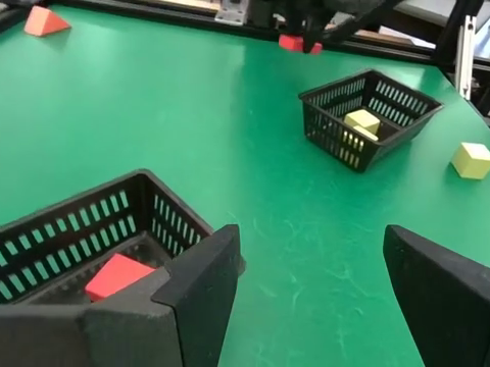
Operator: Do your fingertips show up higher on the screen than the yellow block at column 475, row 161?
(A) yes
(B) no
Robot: B
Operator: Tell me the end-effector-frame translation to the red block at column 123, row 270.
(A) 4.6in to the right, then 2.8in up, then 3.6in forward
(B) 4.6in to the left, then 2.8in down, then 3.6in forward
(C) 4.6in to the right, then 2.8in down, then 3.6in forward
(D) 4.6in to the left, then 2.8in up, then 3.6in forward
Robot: B
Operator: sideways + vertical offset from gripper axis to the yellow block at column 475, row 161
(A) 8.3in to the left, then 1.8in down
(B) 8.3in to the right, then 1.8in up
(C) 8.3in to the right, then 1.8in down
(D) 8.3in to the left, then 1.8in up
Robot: C
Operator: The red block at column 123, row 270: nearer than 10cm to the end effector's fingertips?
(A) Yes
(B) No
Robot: B
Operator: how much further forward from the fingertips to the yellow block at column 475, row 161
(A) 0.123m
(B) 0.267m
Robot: B
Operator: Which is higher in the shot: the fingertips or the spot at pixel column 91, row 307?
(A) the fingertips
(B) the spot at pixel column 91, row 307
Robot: A
